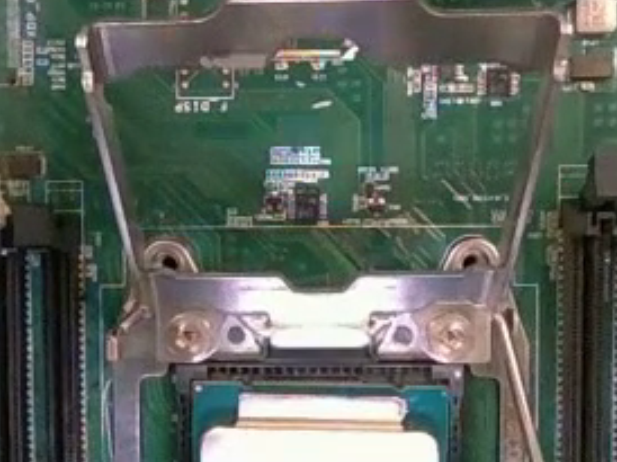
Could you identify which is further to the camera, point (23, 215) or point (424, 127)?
point (424, 127)

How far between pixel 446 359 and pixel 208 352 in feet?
0.14

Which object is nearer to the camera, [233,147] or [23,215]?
[23,215]

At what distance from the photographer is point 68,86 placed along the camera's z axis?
0.17 meters

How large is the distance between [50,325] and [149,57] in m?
0.07

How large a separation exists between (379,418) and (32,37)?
0.09m

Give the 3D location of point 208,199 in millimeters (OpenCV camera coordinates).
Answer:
(-19, -6, 165)

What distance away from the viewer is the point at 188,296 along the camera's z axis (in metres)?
0.16

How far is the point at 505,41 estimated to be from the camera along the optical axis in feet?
0.38

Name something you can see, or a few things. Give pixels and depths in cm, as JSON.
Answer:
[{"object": "motherboard socket", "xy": [158, 438], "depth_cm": 16.3}]

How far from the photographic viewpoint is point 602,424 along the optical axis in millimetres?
163

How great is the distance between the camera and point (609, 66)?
164mm

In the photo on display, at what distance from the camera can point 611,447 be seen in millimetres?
163

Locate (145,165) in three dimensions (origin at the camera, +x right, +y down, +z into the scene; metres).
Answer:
(-0.031, -0.012, 0.165)

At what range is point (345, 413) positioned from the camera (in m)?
0.15

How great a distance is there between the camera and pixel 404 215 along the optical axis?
0.17 metres

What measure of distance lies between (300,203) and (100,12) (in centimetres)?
5.2
